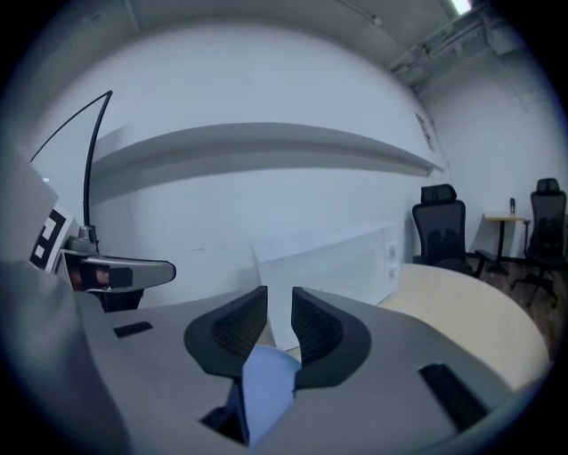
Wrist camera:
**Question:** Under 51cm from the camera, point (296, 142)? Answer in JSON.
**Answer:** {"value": false}

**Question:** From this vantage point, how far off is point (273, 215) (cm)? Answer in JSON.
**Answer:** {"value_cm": 66.7}

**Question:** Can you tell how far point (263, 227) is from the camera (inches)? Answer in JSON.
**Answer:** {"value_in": 25.7}

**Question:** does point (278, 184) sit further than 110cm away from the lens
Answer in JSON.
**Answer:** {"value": false}

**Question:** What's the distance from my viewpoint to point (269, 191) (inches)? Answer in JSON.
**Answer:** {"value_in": 25.8}

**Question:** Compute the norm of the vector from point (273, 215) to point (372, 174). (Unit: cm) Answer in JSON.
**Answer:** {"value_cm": 84.1}

